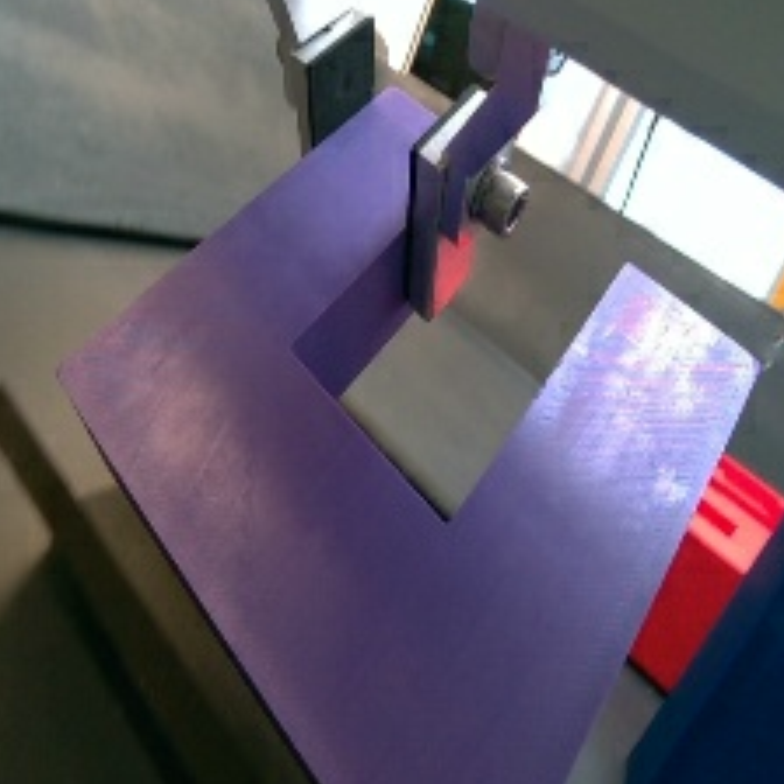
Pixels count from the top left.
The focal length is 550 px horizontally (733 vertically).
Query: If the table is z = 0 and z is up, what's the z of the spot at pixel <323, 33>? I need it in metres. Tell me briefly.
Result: It's 0.117 m up.
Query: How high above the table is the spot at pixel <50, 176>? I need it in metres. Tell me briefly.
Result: It's 0.018 m up.
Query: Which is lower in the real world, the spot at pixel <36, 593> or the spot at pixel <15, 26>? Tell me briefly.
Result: It's the spot at pixel <36, 593>.
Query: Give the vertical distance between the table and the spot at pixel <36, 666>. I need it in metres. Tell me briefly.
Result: Its height is 0.000 m.
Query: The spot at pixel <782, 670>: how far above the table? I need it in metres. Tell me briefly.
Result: Its height is 0.059 m.
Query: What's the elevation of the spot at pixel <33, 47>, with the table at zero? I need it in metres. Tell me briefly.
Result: It's 0.054 m up.
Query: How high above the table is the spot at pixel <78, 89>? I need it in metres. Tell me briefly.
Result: It's 0.047 m up.
